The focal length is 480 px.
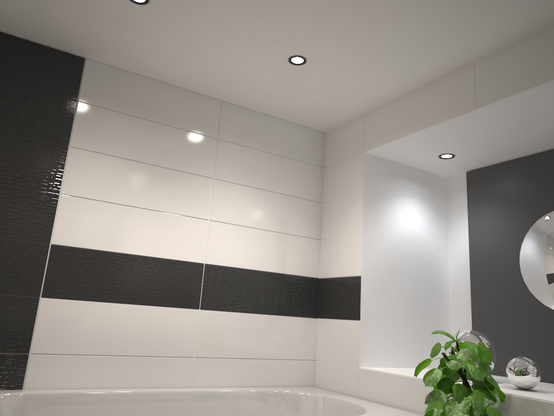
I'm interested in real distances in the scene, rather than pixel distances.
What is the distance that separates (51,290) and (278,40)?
1790mm

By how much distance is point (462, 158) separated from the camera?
3285 millimetres

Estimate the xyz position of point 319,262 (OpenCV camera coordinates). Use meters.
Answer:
(0.31, 0.51, 3.49)

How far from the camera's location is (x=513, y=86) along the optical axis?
239 centimetres

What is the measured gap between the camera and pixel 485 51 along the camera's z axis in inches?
99.6

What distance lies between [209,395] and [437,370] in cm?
137

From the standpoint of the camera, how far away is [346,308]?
3.14 metres

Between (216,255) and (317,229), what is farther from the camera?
(317,229)

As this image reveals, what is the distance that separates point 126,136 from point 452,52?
75.7 inches

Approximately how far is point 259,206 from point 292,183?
0.34 metres

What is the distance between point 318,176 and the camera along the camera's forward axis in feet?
11.9

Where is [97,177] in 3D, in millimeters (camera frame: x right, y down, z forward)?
(-1036, -82, 2770)

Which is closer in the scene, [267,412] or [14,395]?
[14,395]

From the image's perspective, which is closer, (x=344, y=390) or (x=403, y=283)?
(x=344, y=390)

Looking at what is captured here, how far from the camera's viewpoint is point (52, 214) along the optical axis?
2.61m

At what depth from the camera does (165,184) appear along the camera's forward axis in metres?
2.98

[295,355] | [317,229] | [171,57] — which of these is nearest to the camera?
[171,57]

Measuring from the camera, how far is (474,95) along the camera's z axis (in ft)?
8.48

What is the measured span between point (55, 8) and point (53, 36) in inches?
11.3

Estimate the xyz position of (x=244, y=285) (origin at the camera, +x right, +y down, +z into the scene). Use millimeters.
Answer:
(-214, 607, 3134)

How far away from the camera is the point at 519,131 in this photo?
279cm

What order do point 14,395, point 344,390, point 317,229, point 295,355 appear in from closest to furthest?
point 14,395, point 344,390, point 295,355, point 317,229

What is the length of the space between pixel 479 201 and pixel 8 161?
9.81ft
